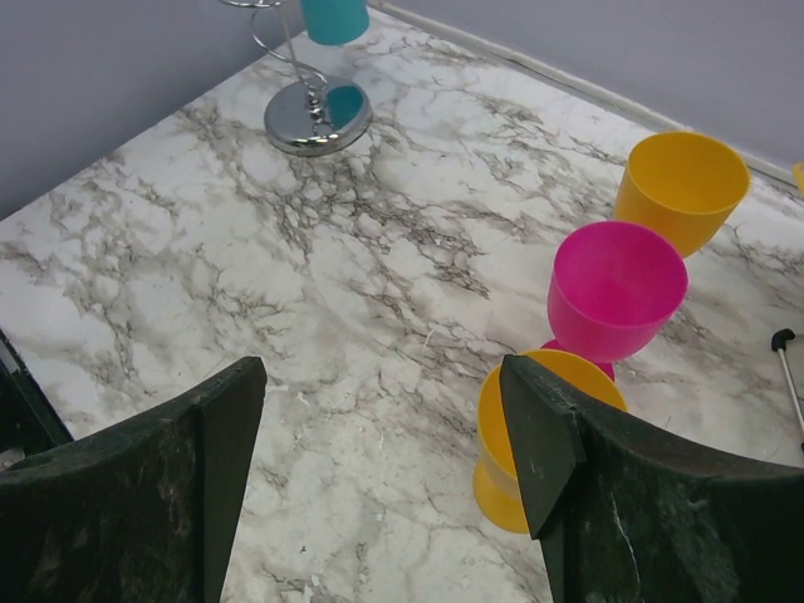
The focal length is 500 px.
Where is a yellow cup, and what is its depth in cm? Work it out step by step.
Pixel: (685, 179)
Edge pixels: (629, 158), (729, 214)
Span in the image = √((729 - 629)² + (214 - 158)²) = 115 px
Actual span ≈ 8.2 cm
Depth = focal length × actual span / span in the image = 500 × 8.2 / 115 = 35.7 cm
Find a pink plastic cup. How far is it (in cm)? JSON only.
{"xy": [618, 283], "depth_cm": 36.6}
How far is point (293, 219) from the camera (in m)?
0.588
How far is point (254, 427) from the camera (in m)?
0.139
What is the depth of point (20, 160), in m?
0.649
